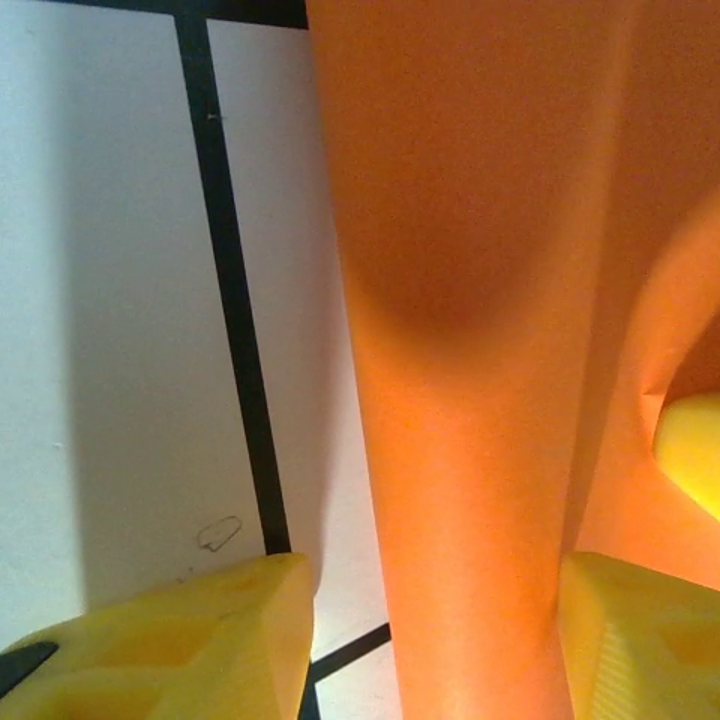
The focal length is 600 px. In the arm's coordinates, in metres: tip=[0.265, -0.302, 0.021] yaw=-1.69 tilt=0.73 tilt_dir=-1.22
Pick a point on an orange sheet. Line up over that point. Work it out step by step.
Orange sheet: at (534, 164)
Where the gripper would land: (432, 579)
Offset right in the picture ≈ 0.009 m
Offset up in the picture ≈ 0.062 m
Picture right, in the arm's axes = (cos(yaw), sin(yaw)) = (cos(-1.69), sin(-1.69)) = (-0.119, -0.993)
Picture up, in the arm's axes = (-sin(yaw), cos(yaw)) = (0.993, -0.119)
Move = offset right × picture right + offset up × picture up = 0.009 × (-0.119, -0.993) + 0.062 × (0.993, -0.119) = (0.060, -0.016) m
New position = tip + move = (0.265, -0.302) + (0.060, -0.016) = (0.325, -0.318) m
Distance to move = √(0.060² + (-0.016)²) = 0.062 m
Already lined up (within 0.02 m)? 0.062 ≥ 0.02, so no
